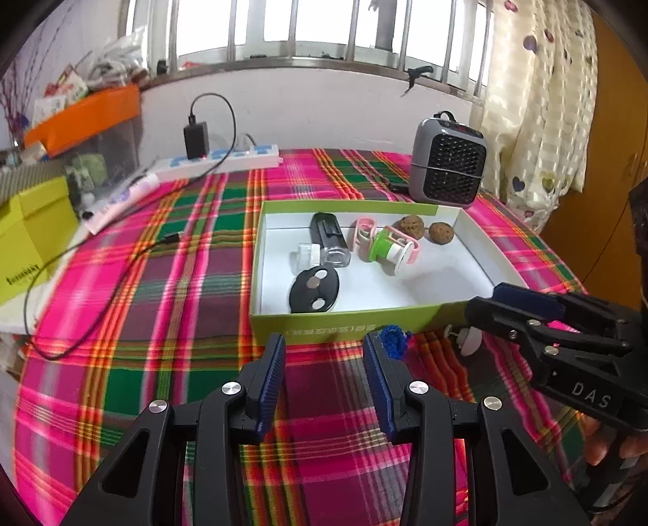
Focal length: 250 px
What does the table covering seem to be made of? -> It seems to be made of woven fabric.
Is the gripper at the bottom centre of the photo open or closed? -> The gripper is open, with a gap between its two jaws.
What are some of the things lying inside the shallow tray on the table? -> Two walnuts, a black oval object, small pink and green items
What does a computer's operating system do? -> It manages the computer's hardware and lets other programs run.
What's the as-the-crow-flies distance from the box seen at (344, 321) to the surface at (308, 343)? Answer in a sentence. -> The box seen at (344, 321) and the surface at (308, 343) are 3.3 cm apart.
